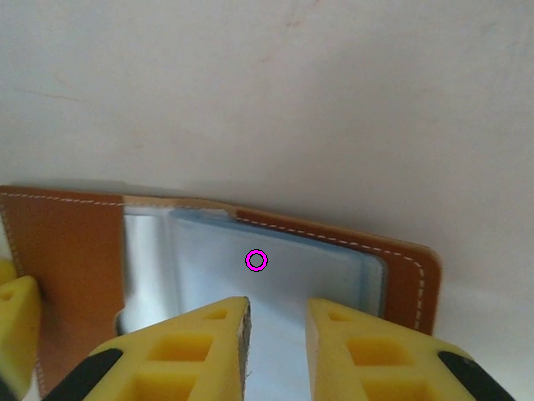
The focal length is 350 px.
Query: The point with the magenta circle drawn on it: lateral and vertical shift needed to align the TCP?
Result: Left by 7 mm, then up by 3 mm.
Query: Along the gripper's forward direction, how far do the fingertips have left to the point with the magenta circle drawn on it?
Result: 19 mm.
